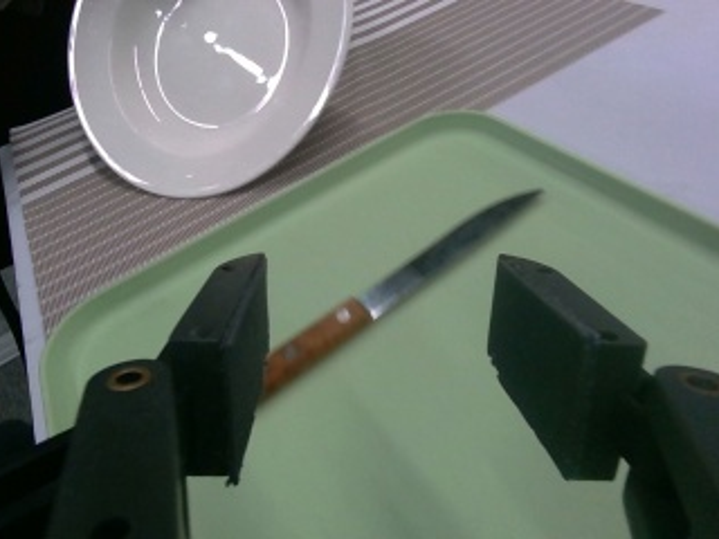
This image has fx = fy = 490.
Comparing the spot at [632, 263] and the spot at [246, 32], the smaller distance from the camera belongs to the spot at [632, 263].
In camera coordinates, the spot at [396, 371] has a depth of 193 mm.
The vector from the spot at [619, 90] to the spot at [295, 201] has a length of 204 mm.
